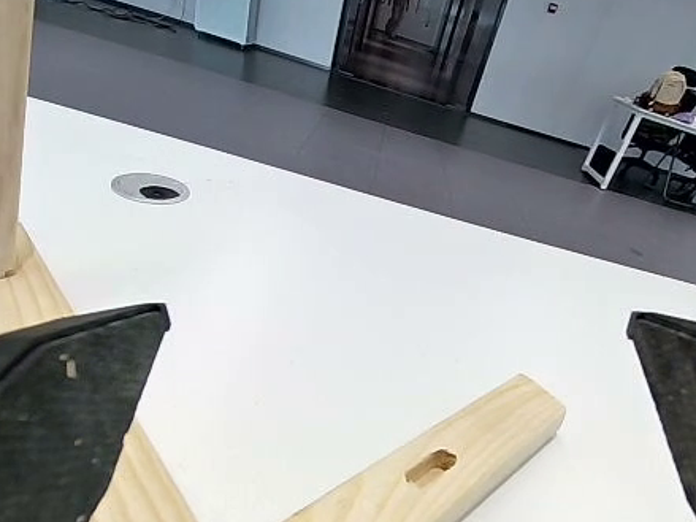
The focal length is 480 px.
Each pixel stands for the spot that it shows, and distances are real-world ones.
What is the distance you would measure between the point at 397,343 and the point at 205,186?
241mm

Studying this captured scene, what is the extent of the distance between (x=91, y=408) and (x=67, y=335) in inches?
0.48

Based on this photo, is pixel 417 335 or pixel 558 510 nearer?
pixel 558 510

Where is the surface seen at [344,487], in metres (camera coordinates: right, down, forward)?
(-0.001, 0.091, 0.189)

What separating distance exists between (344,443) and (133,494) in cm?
10.8

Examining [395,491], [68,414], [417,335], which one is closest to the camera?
[68,414]

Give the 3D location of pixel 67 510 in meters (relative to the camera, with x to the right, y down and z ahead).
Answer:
(-0.040, 0.035, 0.071)

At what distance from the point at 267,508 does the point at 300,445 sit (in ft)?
0.12

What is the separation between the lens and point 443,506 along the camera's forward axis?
0.627 feet

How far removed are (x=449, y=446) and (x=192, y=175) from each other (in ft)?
1.15

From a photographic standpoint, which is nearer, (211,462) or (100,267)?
(211,462)

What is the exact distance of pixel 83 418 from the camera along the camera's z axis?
0.248 ft

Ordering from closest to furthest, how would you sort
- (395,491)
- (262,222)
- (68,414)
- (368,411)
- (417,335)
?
(68,414), (395,491), (368,411), (417,335), (262,222)

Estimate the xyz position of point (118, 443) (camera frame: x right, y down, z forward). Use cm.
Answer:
(-3.8, 3.1, 8.4)

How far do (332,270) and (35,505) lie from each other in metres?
0.31

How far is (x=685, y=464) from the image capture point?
2.81 inches

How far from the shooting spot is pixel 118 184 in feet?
1.36

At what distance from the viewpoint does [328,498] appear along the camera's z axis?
0.18 metres

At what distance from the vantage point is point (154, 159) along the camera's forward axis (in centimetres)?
47.4

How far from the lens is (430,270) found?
16.23 inches

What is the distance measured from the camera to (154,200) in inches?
15.90

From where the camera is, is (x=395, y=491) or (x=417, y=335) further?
(x=417, y=335)

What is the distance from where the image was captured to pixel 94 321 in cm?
8.0
